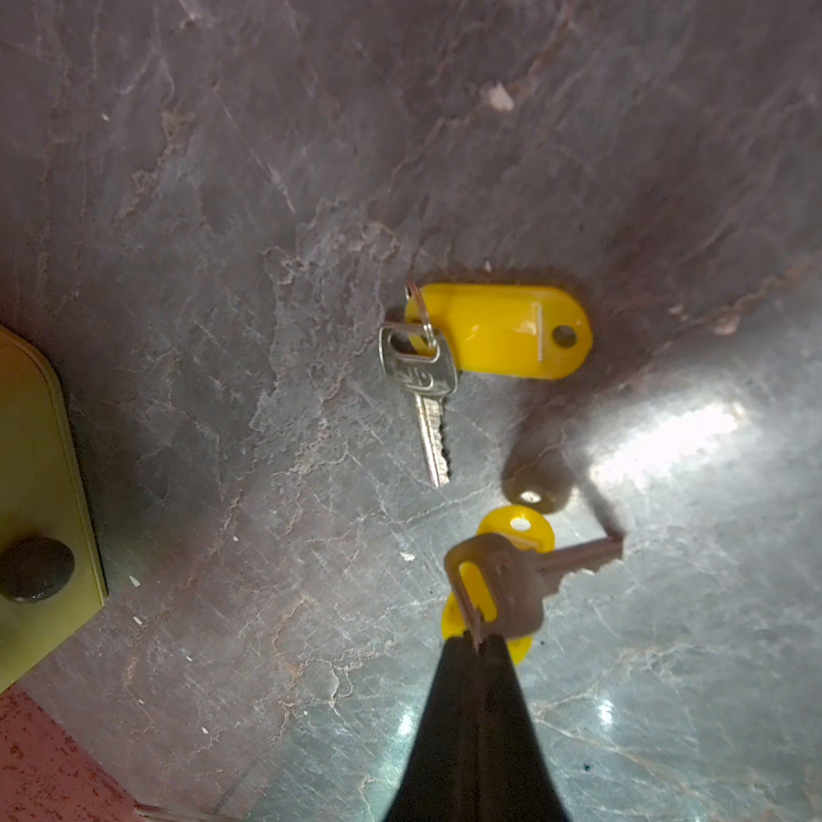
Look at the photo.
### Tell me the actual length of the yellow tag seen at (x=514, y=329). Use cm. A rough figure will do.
4 centimetres

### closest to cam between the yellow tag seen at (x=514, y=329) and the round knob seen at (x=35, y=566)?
the yellow tag

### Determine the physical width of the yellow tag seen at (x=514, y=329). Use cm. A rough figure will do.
2 centimetres

